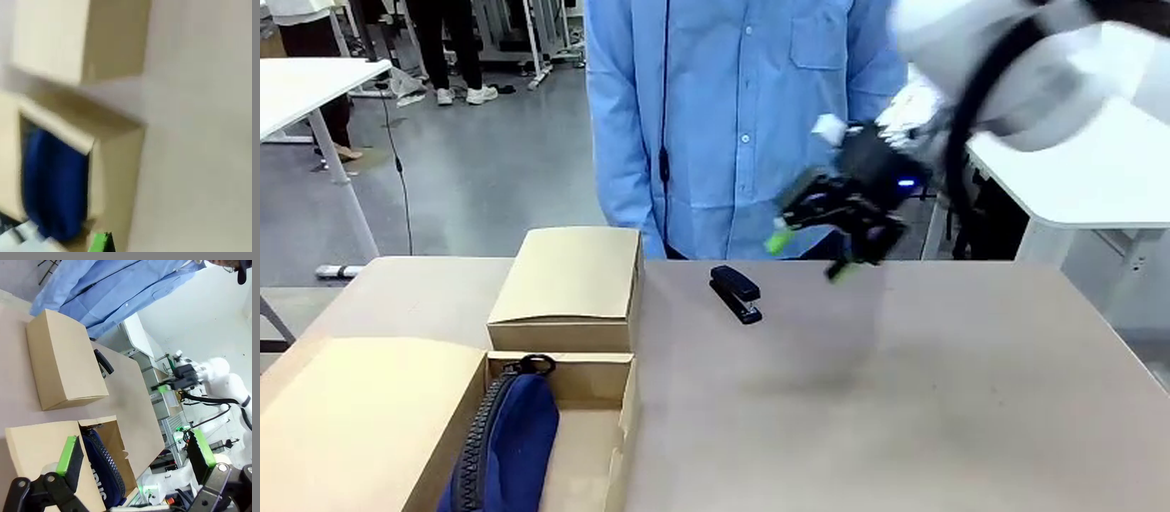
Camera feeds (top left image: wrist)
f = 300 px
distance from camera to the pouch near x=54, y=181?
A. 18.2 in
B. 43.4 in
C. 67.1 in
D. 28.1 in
A
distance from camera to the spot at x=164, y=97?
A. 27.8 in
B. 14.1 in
B
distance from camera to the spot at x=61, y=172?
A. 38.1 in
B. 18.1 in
B
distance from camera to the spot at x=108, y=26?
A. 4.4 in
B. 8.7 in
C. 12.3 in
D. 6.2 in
C
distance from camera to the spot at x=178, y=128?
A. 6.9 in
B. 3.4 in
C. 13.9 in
C
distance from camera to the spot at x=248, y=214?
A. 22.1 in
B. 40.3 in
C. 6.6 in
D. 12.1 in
D
